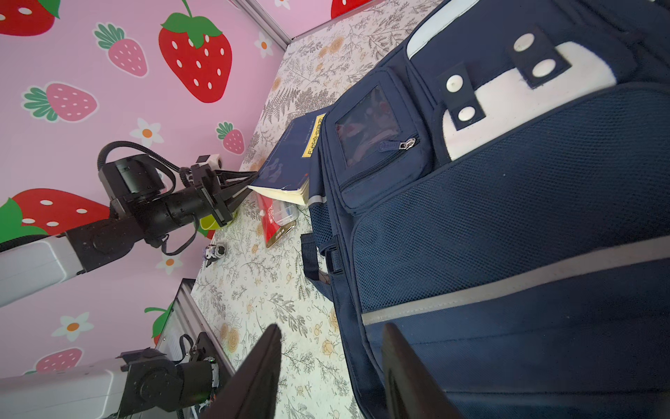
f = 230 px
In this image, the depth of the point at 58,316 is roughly 50.9 cm.
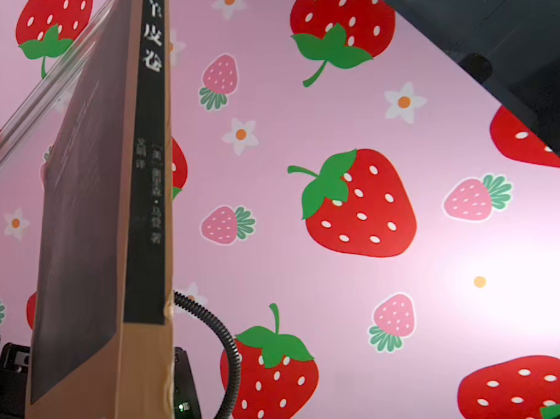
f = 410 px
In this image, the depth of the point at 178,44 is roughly 79.1 cm.
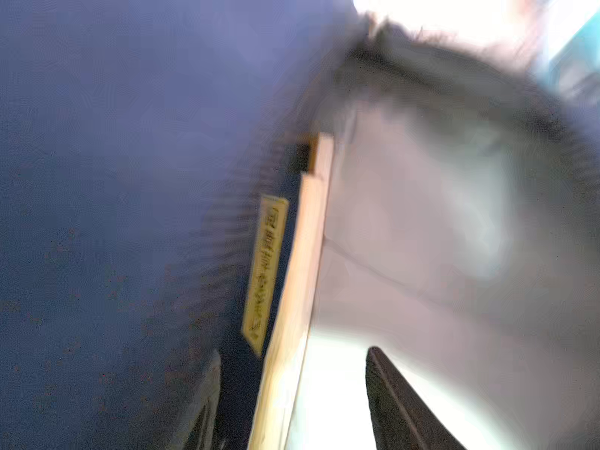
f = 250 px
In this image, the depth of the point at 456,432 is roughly 13.4 cm.
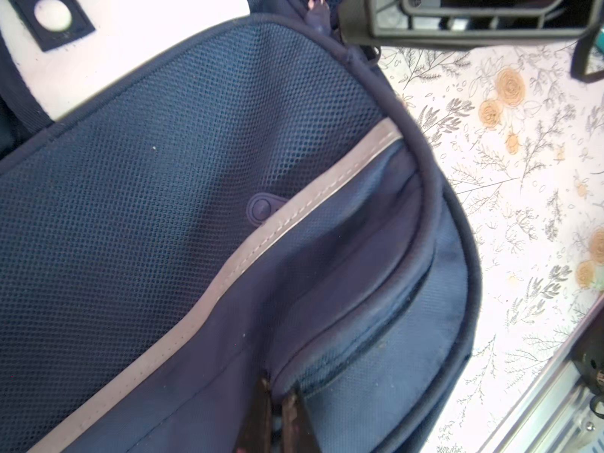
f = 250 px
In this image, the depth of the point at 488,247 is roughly 27.6 cm.
